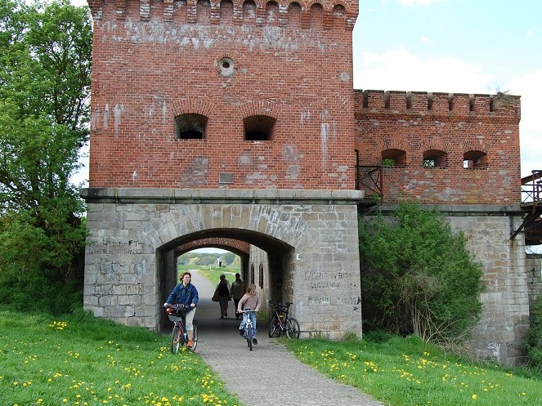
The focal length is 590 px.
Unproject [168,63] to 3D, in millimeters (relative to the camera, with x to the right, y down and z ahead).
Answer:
(-2367, -3251, 13937)

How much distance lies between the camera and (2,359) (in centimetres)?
874

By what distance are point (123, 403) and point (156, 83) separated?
8.80 metres

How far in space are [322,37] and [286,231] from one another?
481cm

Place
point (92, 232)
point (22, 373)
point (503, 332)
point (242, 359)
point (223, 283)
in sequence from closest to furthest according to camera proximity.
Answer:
point (22, 373) < point (242, 359) < point (92, 232) < point (503, 332) < point (223, 283)

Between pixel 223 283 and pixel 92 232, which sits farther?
pixel 223 283

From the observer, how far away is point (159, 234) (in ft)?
44.0

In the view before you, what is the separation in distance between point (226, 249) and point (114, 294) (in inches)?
545

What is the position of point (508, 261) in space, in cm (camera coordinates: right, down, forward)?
(673, 167, 1648)

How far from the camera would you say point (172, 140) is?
13.8m

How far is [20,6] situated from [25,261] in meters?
6.71

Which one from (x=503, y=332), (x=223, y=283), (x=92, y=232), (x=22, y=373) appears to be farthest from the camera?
(x=223, y=283)

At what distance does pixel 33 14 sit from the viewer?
1539 centimetres

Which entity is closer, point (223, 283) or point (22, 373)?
point (22, 373)

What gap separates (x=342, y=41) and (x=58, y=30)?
733cm

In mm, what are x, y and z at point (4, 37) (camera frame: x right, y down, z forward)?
(-6682, -4172, 15283)

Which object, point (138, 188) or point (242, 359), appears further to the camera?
point (138, 188)

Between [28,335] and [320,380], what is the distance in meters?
5.64

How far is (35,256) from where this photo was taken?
44.0ft

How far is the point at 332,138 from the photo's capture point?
46.3 ft

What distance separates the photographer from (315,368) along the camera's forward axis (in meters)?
10.2

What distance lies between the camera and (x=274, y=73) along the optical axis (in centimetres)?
1417

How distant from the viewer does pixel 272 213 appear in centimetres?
1370
